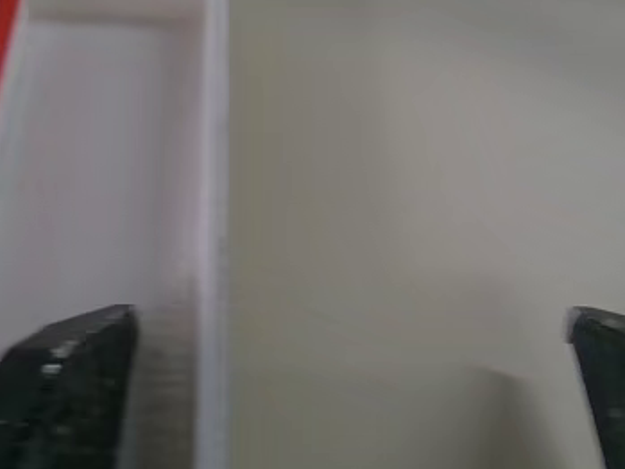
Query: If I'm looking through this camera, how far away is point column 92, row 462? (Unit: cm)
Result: 7.4 cm
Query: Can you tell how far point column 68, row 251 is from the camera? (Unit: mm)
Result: 106 mm
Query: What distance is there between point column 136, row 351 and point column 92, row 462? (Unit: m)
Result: 0.025 m
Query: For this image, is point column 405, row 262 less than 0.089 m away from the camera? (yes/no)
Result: no
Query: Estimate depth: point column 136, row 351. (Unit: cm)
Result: 9.8 cm
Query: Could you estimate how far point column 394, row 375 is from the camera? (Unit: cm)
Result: 10.4 cm
